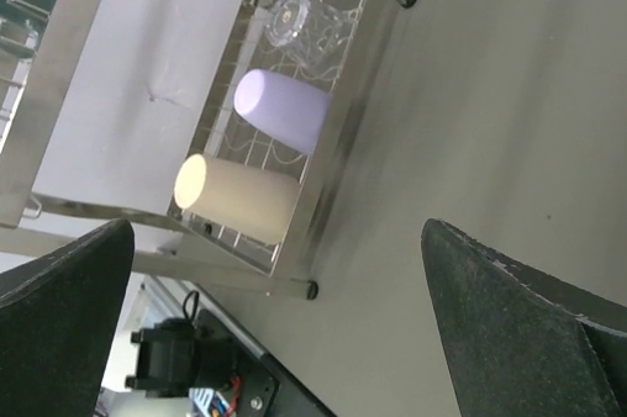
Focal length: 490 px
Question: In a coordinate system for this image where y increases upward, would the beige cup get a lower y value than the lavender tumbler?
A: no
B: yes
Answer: B

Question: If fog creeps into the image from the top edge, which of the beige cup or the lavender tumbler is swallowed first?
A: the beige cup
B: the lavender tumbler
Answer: B

